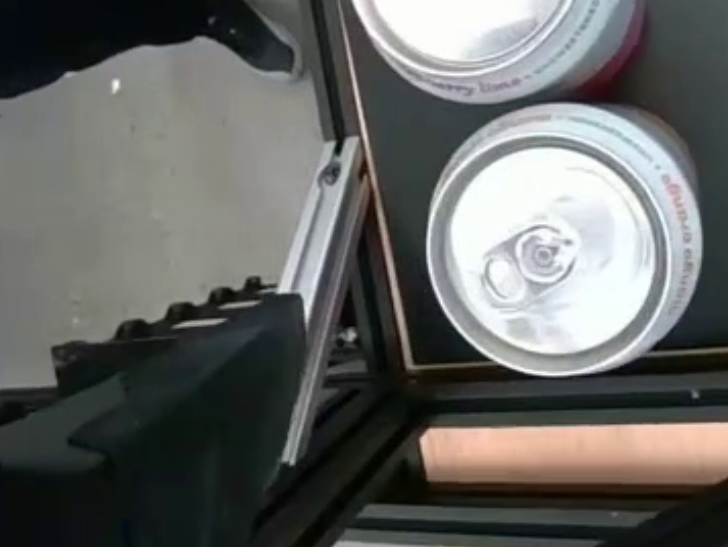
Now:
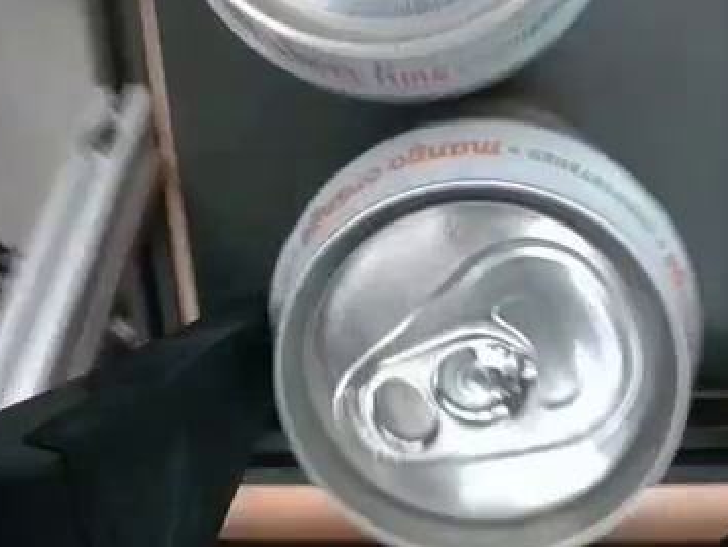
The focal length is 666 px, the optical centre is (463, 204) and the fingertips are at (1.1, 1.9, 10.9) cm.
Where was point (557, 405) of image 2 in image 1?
[597, 269]
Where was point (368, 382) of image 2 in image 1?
[479, 262]
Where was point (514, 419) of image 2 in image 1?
[571, 280]
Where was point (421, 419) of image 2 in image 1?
[513, 283]
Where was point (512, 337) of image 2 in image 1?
[562, 226]
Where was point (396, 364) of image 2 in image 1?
[494, 249]
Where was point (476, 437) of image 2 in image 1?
[548, 294]
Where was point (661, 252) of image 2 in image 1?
[657, 171]
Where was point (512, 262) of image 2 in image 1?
[560, 183]
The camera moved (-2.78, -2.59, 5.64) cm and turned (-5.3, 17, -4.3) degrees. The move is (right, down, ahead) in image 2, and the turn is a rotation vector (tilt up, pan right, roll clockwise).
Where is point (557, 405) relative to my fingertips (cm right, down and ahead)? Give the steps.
Same point in image 1: (597, 269)
Lens distortion: small
With the camera's turn undone = (597, 269) rotated by (5.3, -17, 4.3) degrees = (394, 209)
Shift in y = 209 - 405 = -196 px
Pixels from centre = 209 - 204 = 5 px
Depth = (focal length * move down - pixels from centre * move ahead) / shift = (666 * (-2.59) - 5 * 5.64) / (-196) = (-1724.94 - 28.2) / (-196) = -1753.14 / (-196) = 8.9 cm
Right of the camera = (x - centre x) * depth / focal length = (557 - 463) * 8.9 / 666 = 1.3 cm
Down from the camera = (y - centre y) * depth / focal length = (405 - 204) * 8.9 / 666 = 2.7 cm
Offset = (right, down, depth) - fingertips = (1.3, 2.7, 8.9) - (1.1, 1.9, 10.9) = (0.2, 0.8, -2.0) cm
Between the fingers? yes
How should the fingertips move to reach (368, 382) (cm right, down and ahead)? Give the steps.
Same point in image 1: (479, 262)
Lens distortion: small
With the camera's turn undone = (479, 262) rotated by (5.3, -17, 4.3) degrees = (275, 194)
Shift in y = 194 - 382 = -188 px
Pixels from centre = 194 - 204 = -10 px
Depth = (focal length * move down - pixels from centre * move ahead) / shift = (666 * (-2.59) - (-10) * 5.64) / (-188) = (-1724.94 - (-56.4)) / (-188) = -1668.54 / (-188) = 8.9 cm
Right of the camera = (x - centre x) * depth / focal length = (368 - 463) * 8.9 / 666 = -1.3 cm
Down from the camera = (y - centre y) * depth / focal length = (382 - 204) * 8.9 / 666 = 2.4 cm
Offset = (right, down, depth) - fingertips = (-1.3, 2.4, 8.9) - (1.1, 1.9, 10.9) = (-2.4, 0.5, -2.0) cm
Between the fingers? maybe
